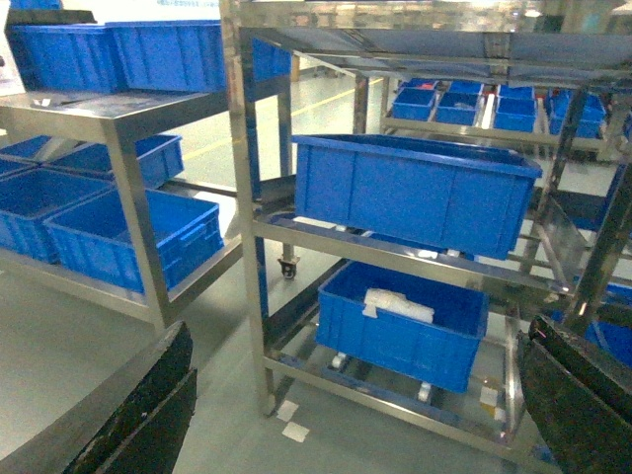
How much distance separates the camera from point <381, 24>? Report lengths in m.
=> It's roughly 0.576 metres from the lens.
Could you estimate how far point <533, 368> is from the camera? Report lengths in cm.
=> 9.6 centimetres, roughly.
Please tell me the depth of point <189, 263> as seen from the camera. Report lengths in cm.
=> 116.7 centimetres, roughly.
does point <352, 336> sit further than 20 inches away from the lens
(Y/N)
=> Y
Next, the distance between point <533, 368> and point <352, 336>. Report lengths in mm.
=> I get 970 millimetres.
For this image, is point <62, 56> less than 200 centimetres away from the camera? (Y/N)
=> Y
